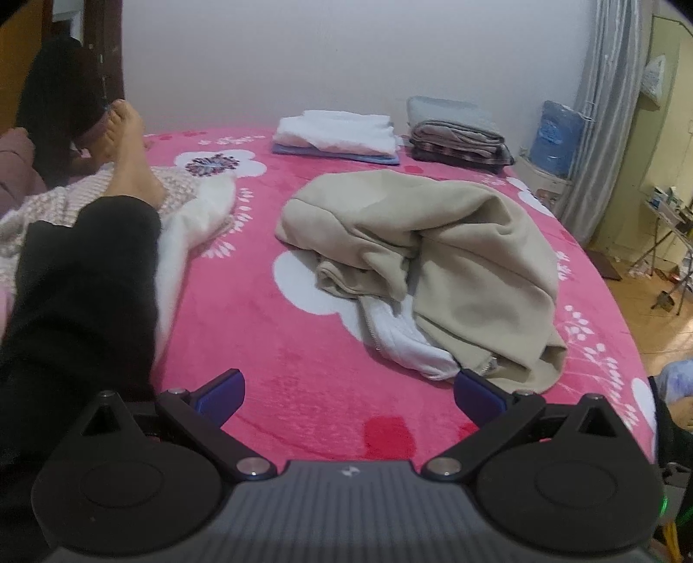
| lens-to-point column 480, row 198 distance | 29.7 centimetres |
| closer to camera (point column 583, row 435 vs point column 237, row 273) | Point column 583, row 435 |
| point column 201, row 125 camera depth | 144.3 centimetres |
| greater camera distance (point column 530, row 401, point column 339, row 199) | Point column 339, row 199 |
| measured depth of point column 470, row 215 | 31.4 centimetres |
